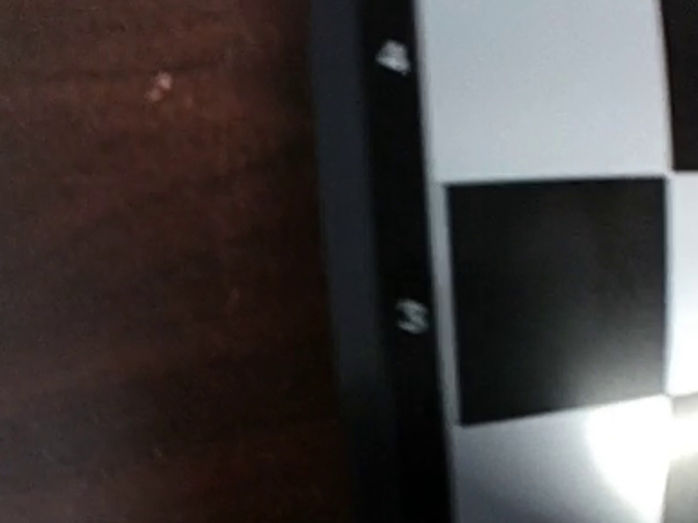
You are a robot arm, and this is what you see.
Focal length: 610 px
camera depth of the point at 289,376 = 0.09 m
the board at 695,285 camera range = 0.08 m
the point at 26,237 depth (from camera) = 0.09 m
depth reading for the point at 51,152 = 0.09 m
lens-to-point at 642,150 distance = 0.08 m
